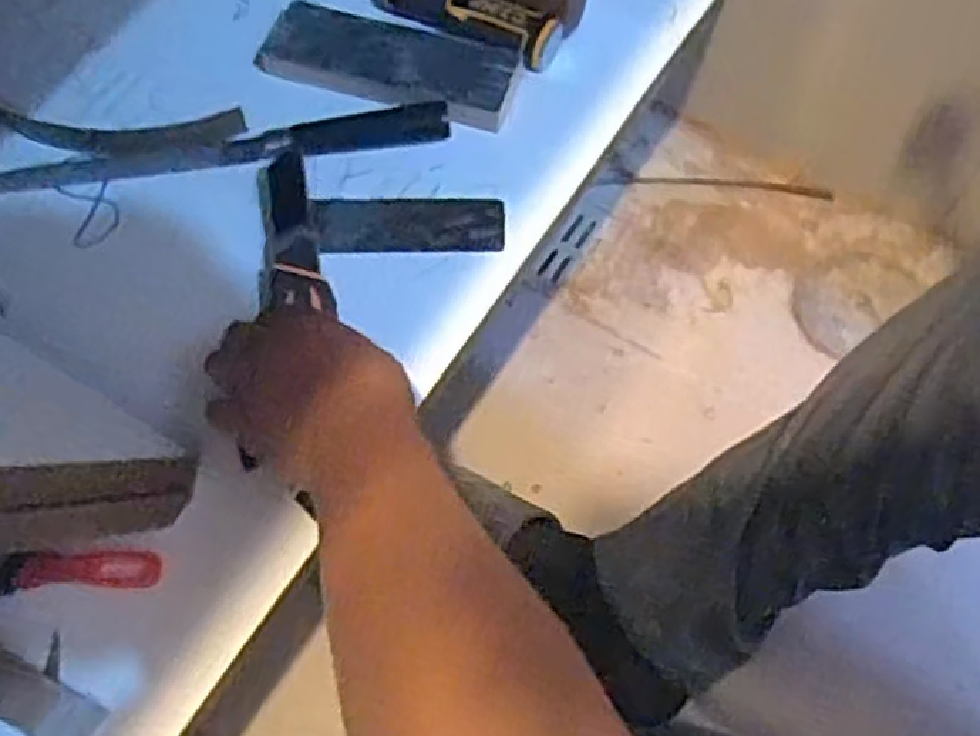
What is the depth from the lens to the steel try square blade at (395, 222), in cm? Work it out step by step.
Edge pixels: (310, 225), (505, 225)
Physical span parallel to the image plane ≈ 13.1 cm
Apparent span = 505 − 310 = 195 px
Focal length ≈ 950 px
Depth = focal length × physical span ÷ apparent span = 950 × 13.1 ÷ 195 = 63.8 cm
